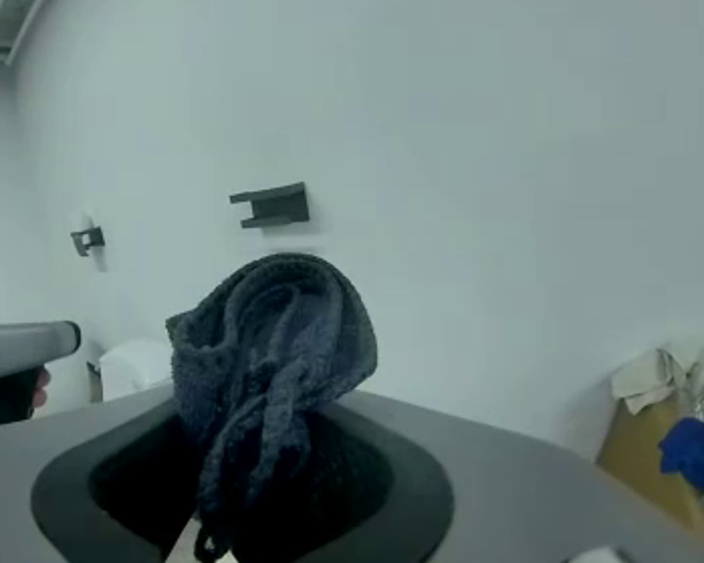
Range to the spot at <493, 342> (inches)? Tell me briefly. Roughly 27.5 in.
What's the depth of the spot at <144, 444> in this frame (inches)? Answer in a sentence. The camera is 2.4 in from the spot at <144, 444>.
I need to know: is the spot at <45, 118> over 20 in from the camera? yes
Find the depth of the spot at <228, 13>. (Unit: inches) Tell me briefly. 22.5 in.
